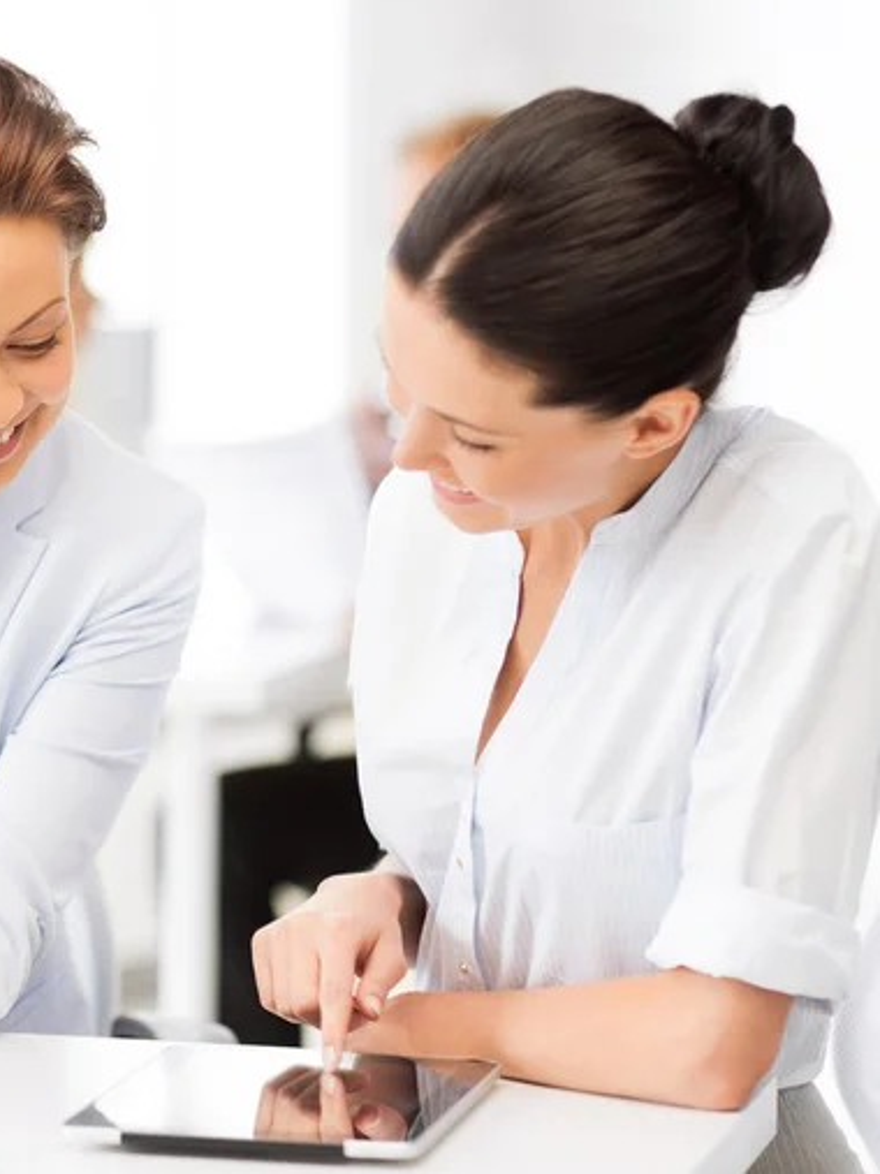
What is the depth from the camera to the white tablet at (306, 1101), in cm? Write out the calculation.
Edges: (102, 1093), (467, 1115)
True span across the line of sight ≈ 18.1 cm
Apparent span = √((467 - 102)² + (1115 - 1093)²) = 366 px
Focal length ≈ 4240 px
Distance = focal length × true span / apparent span = 4240 × 18.1 / 366 = 209.7 cm
